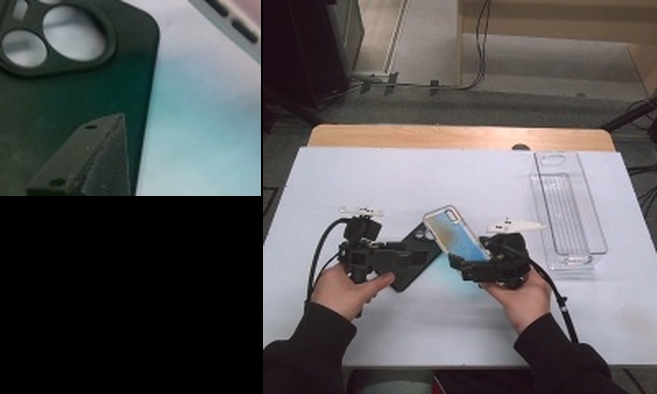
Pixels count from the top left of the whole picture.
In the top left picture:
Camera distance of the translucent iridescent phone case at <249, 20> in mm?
154
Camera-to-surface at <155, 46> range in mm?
210
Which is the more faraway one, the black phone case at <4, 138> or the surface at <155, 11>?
surface at <155, 11>
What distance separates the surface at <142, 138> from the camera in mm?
184
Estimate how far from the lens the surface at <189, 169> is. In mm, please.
196
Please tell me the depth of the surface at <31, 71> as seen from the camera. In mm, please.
175
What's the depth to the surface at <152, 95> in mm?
208
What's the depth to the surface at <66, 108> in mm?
174
